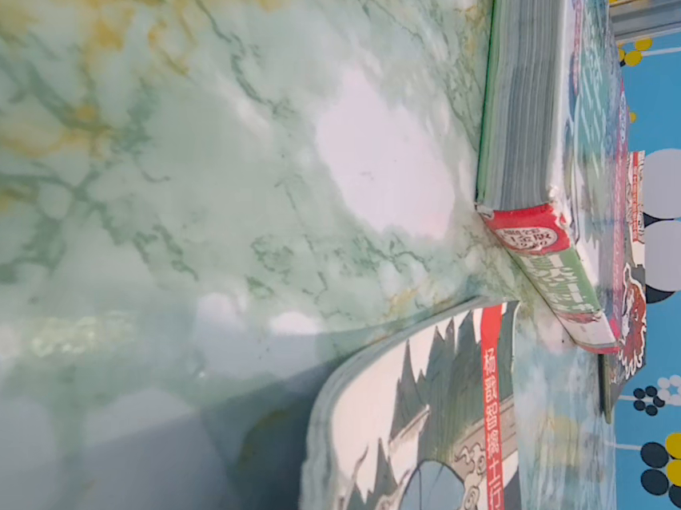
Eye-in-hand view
depth from camera for the surface at x=554, y=453
Give it in mm. Number only.
338
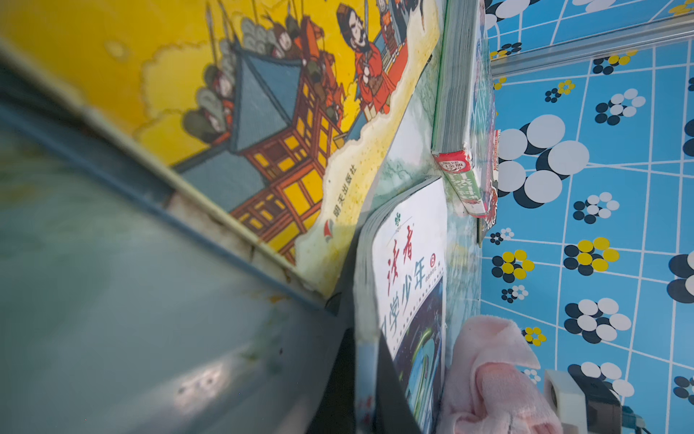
depth from camera for the surface at x=382, y=159
Give it in mm. Number only.
128
